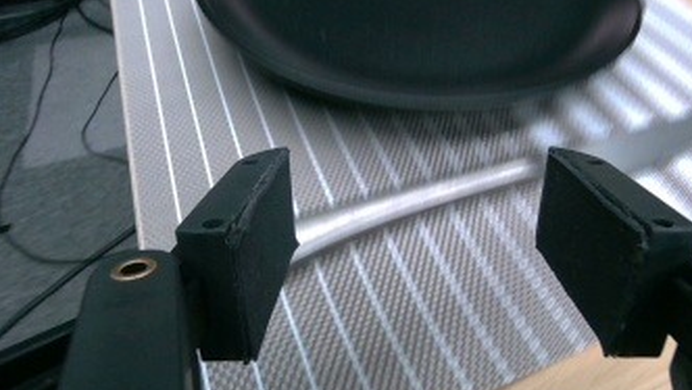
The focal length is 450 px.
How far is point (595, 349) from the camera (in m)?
0.135
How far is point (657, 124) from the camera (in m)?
0.192
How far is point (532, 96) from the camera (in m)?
0.168
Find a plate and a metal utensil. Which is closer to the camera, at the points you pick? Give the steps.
Plate: at (415, 28), depth ≈ 22.8 cm
Metal utensil: at (632, 151), depth ≈ 18.2 cm
Depths: 18.2 < 22.8
Closer to the camera: metal utensil
